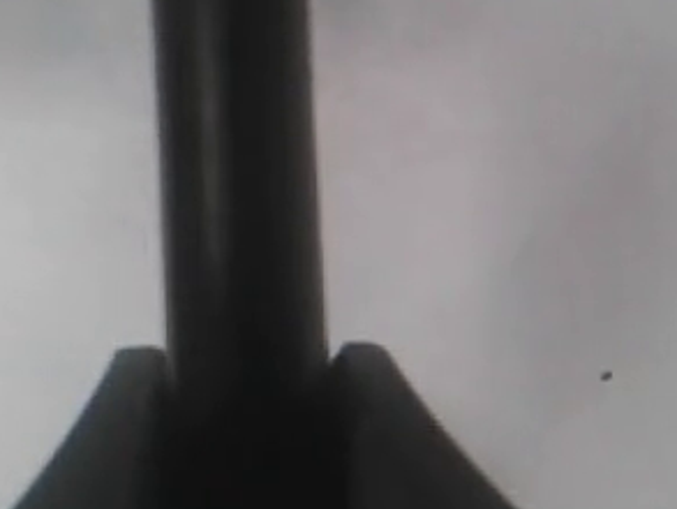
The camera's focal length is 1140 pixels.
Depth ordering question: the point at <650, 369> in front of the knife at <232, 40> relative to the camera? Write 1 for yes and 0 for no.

0

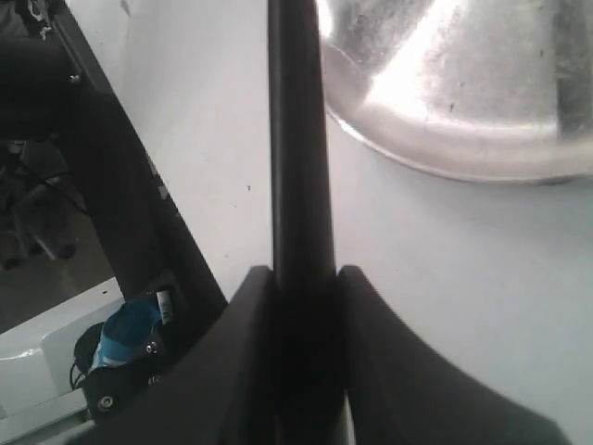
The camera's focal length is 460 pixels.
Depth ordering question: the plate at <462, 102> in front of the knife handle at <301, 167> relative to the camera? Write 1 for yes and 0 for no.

0

